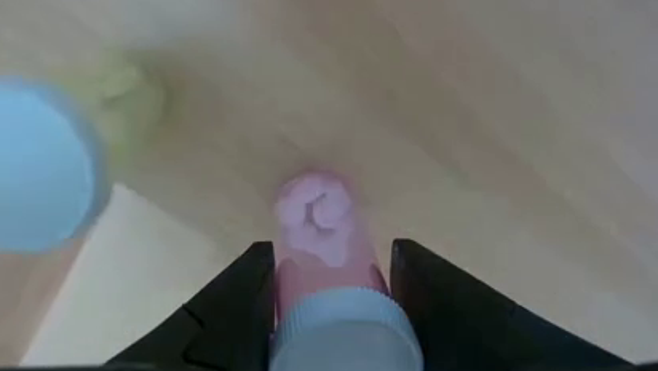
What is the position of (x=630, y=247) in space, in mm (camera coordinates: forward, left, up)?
(151, -83, -17)

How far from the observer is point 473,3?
0.404 feet

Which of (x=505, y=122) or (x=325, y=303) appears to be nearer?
(x=325, y=303)

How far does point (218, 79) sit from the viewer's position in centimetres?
12.5

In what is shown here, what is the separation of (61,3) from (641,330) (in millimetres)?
183

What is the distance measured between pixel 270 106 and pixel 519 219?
7.4cm

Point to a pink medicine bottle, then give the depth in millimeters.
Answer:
[329,301], 81 millimeters

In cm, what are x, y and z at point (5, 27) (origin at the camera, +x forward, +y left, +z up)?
(11.6, 7.7, 3.8)

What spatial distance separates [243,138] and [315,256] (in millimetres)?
47

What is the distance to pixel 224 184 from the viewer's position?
135 millimetres

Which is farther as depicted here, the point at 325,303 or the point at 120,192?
the point at 120,192

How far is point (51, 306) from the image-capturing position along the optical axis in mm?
197

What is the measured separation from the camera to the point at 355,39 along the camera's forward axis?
124 millimetres

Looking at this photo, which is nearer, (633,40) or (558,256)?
(633,40)

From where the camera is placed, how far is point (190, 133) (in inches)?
5.08

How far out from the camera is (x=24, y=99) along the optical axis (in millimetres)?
67

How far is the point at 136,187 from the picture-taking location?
0.133 m

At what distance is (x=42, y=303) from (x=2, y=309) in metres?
0.017
